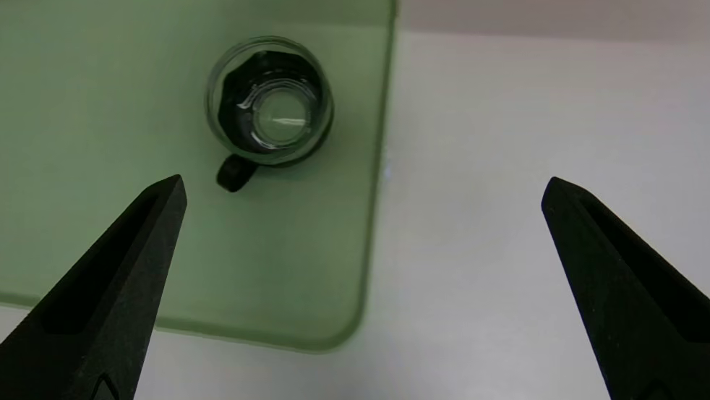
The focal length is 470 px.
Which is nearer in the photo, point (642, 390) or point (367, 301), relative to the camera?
point (642, 390)

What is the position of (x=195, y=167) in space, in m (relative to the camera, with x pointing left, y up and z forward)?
(0.115, 0.023, 0.331)

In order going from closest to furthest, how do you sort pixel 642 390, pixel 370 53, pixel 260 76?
pixel 642 390, pixel 260 76, pixel 370 53

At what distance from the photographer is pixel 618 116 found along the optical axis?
0.32 meters

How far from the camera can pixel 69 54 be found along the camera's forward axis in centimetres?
34.2

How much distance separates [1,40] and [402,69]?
309 millimetres

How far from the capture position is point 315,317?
0.32 m

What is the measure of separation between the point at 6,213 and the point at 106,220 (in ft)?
0.27

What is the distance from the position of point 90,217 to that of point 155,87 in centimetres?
10.7

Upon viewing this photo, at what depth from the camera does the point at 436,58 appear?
0.33 m

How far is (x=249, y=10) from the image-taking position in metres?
0.34

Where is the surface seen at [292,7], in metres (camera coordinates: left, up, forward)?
(0.045, 0.136, 0.333)

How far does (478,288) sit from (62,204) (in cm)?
30.6

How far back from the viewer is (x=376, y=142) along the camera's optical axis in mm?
324

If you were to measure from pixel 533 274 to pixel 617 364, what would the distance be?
23.5 cm

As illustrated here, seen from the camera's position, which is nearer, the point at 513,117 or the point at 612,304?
the point at 612,304

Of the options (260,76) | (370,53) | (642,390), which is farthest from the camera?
(370,53)

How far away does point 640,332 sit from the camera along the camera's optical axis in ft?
0.27

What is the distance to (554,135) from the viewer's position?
319 millimetres

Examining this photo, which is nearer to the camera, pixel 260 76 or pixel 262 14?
pixel 260 76

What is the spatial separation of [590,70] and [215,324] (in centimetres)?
30.6

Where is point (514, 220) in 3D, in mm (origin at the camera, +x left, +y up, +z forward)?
(-104, -14, 317)

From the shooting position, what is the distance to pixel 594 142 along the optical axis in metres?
0.32
